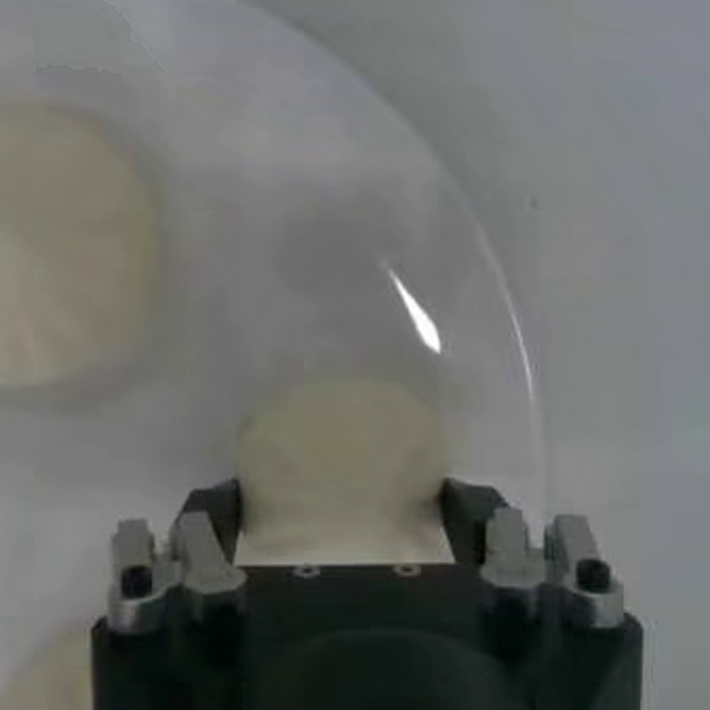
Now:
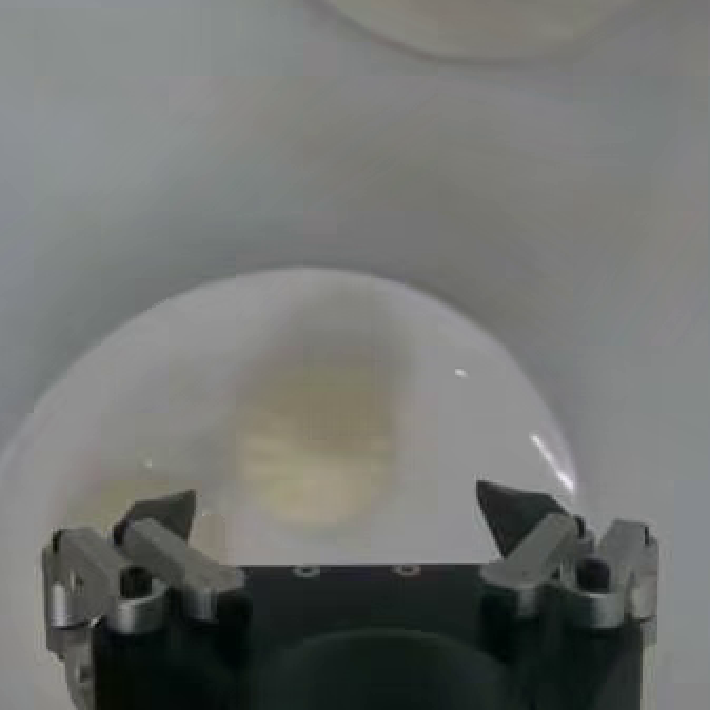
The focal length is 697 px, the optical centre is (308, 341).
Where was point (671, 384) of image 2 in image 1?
[595, 81]
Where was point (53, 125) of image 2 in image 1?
out of view
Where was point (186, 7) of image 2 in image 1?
out of view
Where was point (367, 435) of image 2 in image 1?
[119, 225]
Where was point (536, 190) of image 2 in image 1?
out of view
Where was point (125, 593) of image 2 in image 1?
on the gripper
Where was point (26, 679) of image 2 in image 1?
out of view
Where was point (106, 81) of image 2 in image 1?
out of view
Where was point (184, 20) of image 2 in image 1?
out of view
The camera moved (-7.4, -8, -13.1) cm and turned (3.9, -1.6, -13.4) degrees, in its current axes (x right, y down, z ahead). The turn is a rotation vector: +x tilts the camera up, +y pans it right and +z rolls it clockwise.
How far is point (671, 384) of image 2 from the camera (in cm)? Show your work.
Match in image 1: (595, 81)
Lens distortion: small
Without the rotation = (595, 81) rotated by (-3.9, 1.6, 13.4) degrees = (659, 205)
Shift in y = 205 − 384 = -179 px
Pixels from centre = 205 − 341 = -136 px
Depth = (focal length × move down − pixels from centre × move ahead) / shift = (697 × (-8) − (-136) × (-13.1)) / (-179) = (-5576 − 1781.6) / (-179) = -7357.6 / (-179) = 41.1 cm
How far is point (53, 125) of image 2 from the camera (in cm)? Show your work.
Match in image 1: out of view, so can't triangulate
Estimated depth ≈ 31.1 cm
